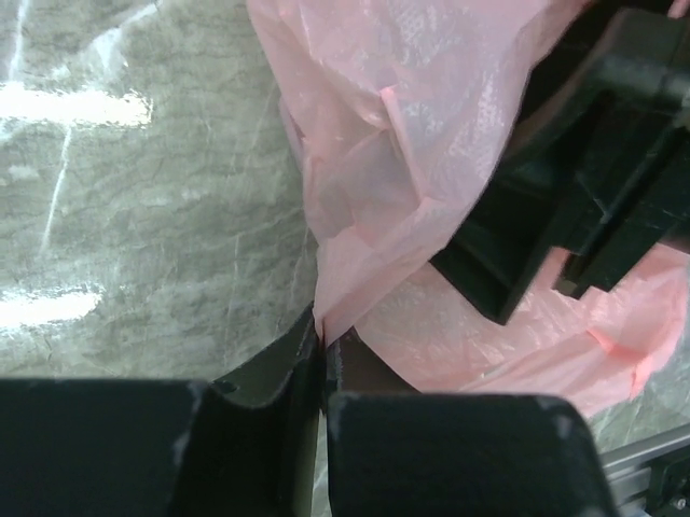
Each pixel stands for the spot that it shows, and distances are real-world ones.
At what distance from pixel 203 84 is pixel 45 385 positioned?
6.58 inches

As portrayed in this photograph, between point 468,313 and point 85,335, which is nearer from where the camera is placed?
point 85,335

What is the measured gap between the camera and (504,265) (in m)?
0.149

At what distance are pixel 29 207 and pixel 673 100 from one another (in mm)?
200

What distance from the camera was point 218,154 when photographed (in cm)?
18.2

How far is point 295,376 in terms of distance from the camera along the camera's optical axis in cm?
8.3

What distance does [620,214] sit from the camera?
0.368 ft

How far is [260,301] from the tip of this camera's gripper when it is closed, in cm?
6.2

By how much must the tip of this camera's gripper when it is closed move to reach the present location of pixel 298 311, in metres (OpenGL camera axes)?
(-0.017, -0.007, -0.060)

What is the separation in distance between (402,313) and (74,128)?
6.37 inches

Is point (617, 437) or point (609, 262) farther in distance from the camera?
point (617, 437)

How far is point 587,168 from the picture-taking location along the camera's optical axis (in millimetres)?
101

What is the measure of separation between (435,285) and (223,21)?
151 millimetres

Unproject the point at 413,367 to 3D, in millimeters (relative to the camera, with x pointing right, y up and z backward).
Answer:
(35, -53, -208)

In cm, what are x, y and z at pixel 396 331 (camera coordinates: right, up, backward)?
(2.6, -3.5, -21.1)

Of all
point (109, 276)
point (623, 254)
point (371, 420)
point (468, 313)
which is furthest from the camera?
point (468, 313)

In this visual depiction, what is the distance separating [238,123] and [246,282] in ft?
0.234

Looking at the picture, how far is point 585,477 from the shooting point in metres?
0.030

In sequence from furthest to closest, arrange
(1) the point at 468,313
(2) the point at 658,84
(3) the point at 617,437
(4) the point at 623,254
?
(3) the point at 617,437
(1) the point at 468,313
(4) the point at 623,254
(2) the point at 658,84

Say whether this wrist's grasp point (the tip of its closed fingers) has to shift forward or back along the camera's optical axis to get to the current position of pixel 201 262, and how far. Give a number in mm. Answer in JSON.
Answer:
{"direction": "forward", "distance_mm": 38}

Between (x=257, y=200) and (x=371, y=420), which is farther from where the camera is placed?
(x=257, y=200)

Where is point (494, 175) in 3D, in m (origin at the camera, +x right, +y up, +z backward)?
(0.047, 0.027, -0.130)

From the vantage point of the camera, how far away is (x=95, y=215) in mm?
169

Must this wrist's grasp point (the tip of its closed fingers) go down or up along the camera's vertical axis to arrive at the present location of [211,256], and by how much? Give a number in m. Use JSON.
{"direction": "up", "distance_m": 0.020}

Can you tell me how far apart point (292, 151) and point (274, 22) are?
53 millimetres

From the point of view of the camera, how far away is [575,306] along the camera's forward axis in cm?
20.3

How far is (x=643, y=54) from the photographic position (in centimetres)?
7.9
